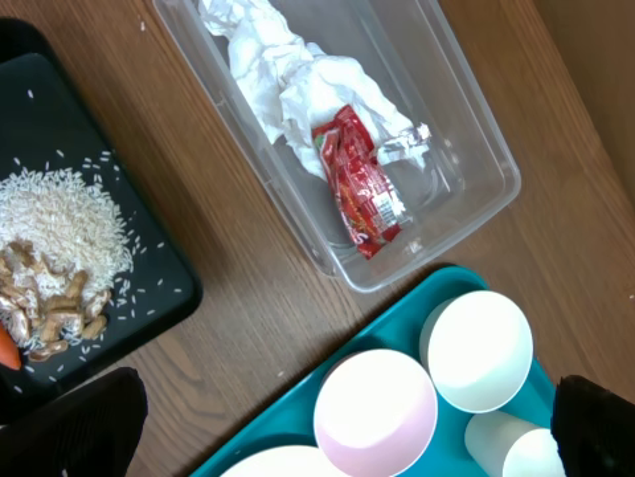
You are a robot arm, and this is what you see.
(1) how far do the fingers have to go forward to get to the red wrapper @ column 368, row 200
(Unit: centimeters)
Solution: around 31.4 centimeters
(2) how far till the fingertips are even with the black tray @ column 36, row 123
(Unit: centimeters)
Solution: around 29.2 centimeters
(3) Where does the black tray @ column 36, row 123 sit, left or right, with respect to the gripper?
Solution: left
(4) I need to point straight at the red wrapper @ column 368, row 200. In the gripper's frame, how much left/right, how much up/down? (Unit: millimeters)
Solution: right by 17 millimeters, down by 75 millimeters
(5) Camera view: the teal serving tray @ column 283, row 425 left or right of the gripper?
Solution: left
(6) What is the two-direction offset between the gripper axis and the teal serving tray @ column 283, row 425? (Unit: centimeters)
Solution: left by 6.4 centimeters, down by 27.1 centimeters
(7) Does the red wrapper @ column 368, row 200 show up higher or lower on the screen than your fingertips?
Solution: higher
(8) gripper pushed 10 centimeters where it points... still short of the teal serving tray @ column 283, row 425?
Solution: yes
